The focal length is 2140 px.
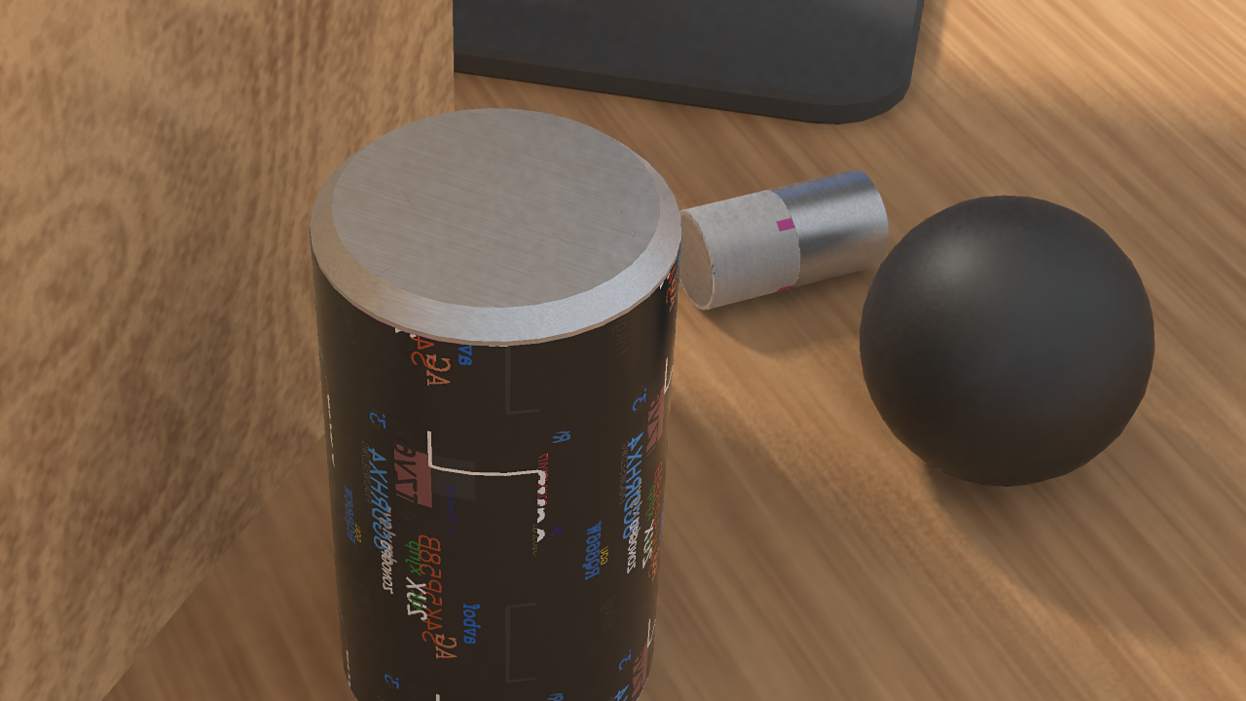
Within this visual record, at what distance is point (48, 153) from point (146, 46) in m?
0.031

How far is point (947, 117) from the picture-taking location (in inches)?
24.28

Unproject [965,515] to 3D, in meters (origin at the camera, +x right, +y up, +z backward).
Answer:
(0.079, -0.038, -0.495)

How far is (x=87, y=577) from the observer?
0.424 m

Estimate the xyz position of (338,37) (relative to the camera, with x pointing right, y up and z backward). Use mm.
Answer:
(-60, 66, -453)

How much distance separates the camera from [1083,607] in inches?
18.71

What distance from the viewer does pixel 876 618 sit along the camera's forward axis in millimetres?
470

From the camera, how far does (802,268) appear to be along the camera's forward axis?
21.30 inches

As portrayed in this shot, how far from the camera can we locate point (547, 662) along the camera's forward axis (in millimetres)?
412

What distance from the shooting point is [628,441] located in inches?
15.20

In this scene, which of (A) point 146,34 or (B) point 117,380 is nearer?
(A) point 146,34

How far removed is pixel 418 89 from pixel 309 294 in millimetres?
57

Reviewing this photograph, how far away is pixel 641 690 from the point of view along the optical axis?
0.445 metres

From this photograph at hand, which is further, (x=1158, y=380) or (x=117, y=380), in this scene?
(x=1158, y=380)

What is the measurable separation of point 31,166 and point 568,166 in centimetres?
9.4

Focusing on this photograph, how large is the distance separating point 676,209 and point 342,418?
0.233 ft

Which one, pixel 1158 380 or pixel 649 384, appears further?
pixel 1158 380
